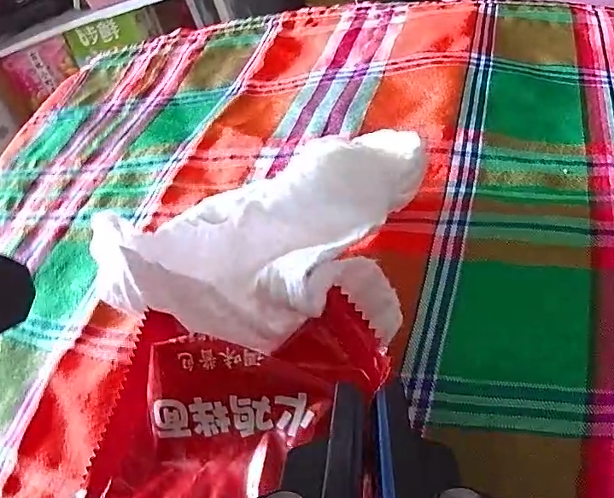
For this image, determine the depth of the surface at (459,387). About 135 mm
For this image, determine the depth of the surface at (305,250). About 142 mm
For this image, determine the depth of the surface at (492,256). About 161 mm
